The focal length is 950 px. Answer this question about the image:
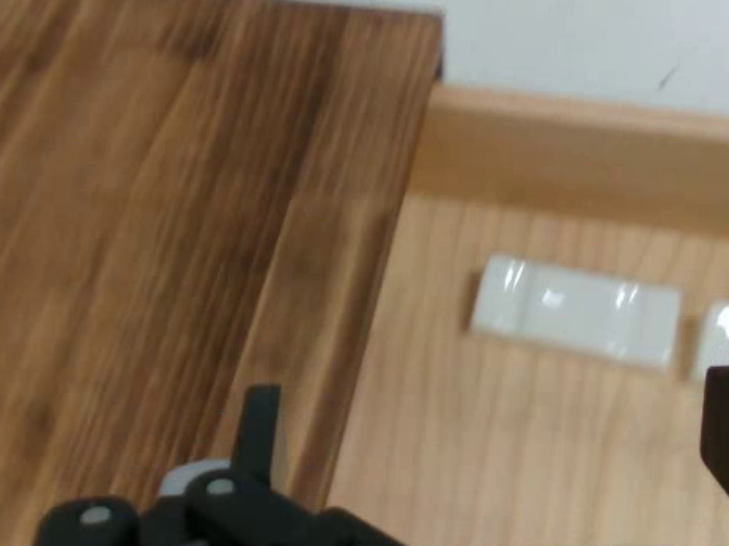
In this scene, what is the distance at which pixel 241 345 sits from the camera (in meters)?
0.40

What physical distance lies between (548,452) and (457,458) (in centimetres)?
4.6

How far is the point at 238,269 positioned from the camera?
42.1 centimetres

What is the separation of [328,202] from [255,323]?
6.9cm

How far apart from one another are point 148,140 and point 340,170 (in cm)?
9.6

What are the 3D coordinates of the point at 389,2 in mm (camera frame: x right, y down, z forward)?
(18, -192, 681)

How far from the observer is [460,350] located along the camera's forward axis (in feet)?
1.68

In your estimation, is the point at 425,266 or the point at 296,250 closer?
the point at 296,250

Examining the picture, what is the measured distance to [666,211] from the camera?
52.7cm

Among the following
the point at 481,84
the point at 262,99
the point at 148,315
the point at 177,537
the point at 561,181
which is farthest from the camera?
the point at 481,84

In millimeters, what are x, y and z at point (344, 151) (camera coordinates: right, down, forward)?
(-10, -58, 452)

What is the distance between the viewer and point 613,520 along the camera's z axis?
0.46m

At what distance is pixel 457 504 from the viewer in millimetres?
471

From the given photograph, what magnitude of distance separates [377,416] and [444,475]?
47 millimetres

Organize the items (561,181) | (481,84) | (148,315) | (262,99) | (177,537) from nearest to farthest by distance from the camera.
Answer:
(177,537)
(148,315)
(262,99)
(561,181)
(481,84)

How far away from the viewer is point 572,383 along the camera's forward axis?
49.9 cm

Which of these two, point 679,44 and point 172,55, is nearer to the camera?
point 172,55

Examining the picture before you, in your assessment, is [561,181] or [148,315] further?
[561,181]

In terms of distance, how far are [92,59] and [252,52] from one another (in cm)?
8.3

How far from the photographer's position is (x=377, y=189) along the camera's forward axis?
0.44 meters

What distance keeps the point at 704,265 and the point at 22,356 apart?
1.173 feet

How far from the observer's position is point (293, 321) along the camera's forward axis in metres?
0.41

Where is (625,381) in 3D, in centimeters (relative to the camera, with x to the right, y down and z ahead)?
(13.5, 5.6, 49.8)
